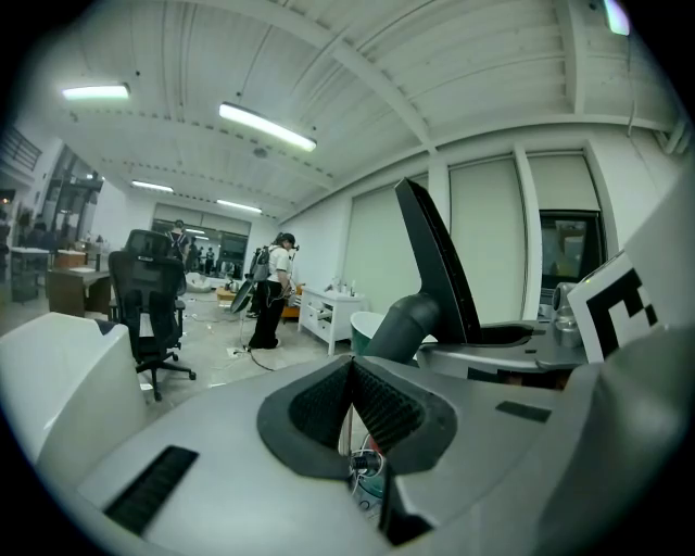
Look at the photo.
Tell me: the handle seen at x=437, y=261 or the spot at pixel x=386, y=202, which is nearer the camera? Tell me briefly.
Closer: the handle seen at x=437, y=261
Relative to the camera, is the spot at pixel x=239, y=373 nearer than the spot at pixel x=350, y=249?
yes
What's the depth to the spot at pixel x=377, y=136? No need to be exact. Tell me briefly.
About 6 ft.
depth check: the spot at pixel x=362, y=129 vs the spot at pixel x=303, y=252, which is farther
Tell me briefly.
The spot at pixel x=303, y=252, it's more distant.
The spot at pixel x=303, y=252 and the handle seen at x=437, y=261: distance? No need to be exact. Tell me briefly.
Around 13 ft, point to point.
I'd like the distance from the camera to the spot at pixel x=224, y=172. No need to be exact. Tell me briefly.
About 9 ft.
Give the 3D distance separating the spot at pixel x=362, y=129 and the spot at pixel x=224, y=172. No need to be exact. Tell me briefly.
~10 ft
